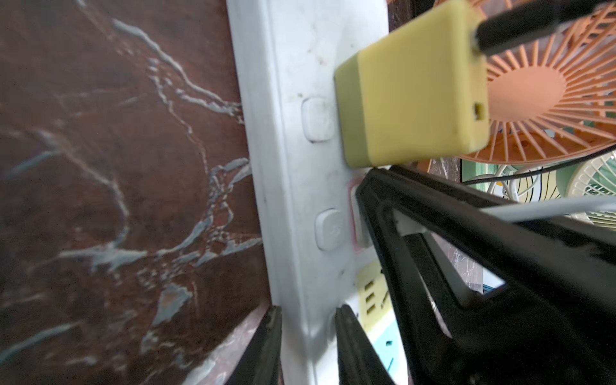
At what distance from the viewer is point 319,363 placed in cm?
9.1

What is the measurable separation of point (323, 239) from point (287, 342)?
4.7cm

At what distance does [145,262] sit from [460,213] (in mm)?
102

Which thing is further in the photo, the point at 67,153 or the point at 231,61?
the point at 231,61

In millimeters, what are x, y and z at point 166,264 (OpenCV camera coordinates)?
(-51, 25, 78)

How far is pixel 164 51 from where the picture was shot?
7.6 cm

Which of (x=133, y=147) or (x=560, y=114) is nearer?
(x=133, y=147)

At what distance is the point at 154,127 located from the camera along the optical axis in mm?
74

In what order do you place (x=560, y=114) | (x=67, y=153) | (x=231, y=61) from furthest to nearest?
(x=560, y=114)
(x=231, y=61)
(x=67, y=153)

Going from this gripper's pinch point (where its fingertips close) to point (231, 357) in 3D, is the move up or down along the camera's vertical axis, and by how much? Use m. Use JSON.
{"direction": "down", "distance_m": 0.018}

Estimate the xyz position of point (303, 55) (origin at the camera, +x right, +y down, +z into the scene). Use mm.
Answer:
(-1, -48, 82)

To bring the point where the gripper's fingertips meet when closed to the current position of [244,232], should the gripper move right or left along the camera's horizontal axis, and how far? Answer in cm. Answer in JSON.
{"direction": "left", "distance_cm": 2.9}

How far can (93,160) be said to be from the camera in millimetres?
64

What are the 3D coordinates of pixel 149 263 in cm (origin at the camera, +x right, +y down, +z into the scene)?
(-5.5, 2.3, 7.5)

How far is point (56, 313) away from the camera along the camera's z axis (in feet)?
0.198

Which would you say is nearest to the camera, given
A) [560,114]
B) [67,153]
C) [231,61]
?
[67,153]

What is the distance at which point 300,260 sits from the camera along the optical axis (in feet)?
0.275

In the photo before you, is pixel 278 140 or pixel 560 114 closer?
pixel 278 140

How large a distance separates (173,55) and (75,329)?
0.087m

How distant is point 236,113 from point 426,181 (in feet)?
0.278

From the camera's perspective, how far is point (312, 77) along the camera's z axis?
0.277 feet

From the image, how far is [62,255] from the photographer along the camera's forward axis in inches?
2.40

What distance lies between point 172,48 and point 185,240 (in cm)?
6.5

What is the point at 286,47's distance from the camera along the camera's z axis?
3.05 inches

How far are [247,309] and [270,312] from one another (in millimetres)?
19

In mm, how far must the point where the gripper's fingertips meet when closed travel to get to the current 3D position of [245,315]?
29

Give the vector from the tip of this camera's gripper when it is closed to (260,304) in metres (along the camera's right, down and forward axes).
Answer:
(-0.023, 0.001, 0.010)
